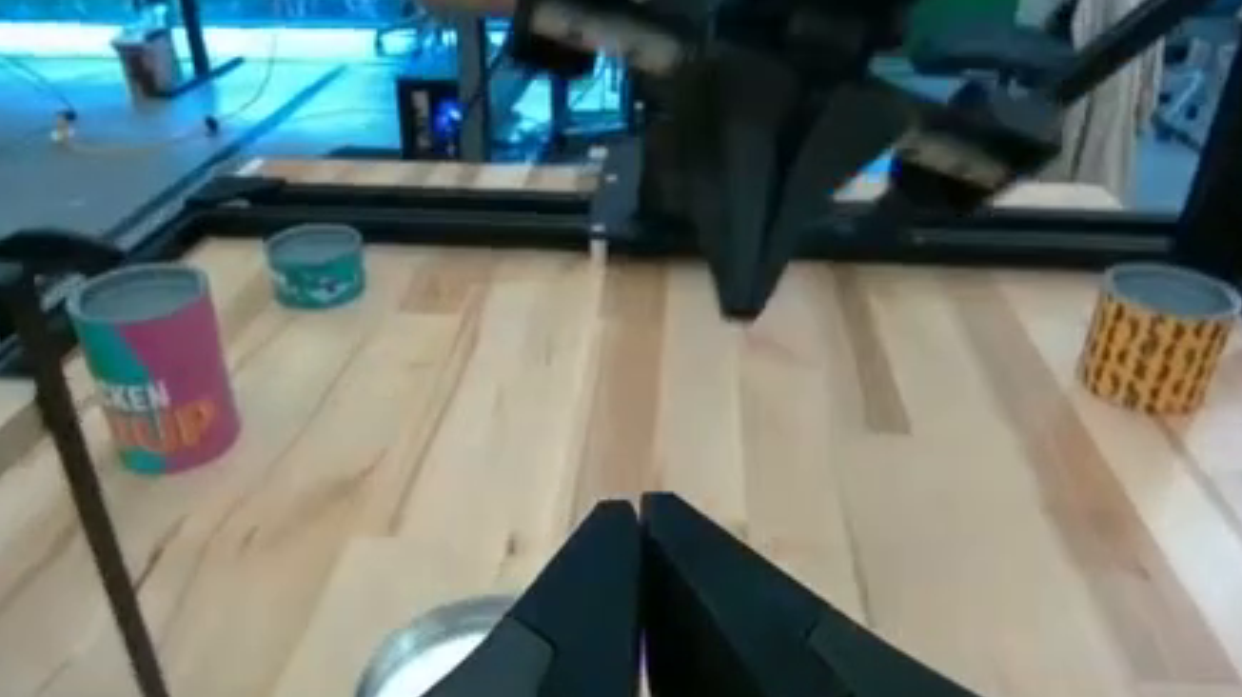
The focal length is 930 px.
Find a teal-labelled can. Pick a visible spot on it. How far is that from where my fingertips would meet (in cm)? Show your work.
Where the fingertips would meet: pixel (632, 537), depth ≈ 11.0 cm
Teal-labelled can: pixel (318, 252), depth ≈ 61.2 cm
Ahead = object depth - fingertip depth = 61.2 - 11.0 = 50.2 cm
Right of the fingertips ≈ -16.1 cm
Down from the fingertips ≈ -10.0 cm
Total distance = √(ahead² + right² + down²) = √(50.2² + (-16.1)² + (-10.0)²) = 53.7 cm
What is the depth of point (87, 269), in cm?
61.0
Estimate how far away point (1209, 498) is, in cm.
42.8
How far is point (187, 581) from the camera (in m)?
0.389
